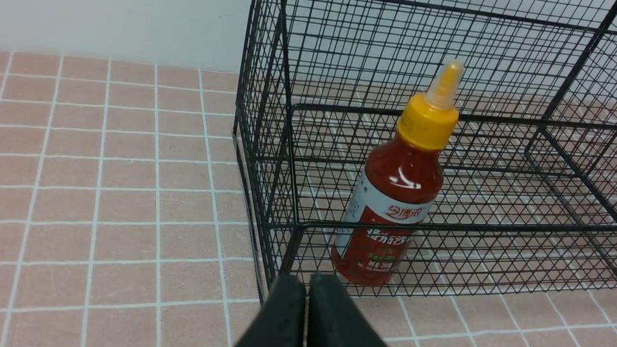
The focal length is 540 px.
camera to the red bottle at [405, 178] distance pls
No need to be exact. about 33 cm
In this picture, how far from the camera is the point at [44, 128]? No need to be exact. about 50 cm
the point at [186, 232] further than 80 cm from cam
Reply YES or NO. NO
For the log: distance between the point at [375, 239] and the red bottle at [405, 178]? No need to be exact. about 5 cm
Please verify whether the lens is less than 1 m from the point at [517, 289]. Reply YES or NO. YES
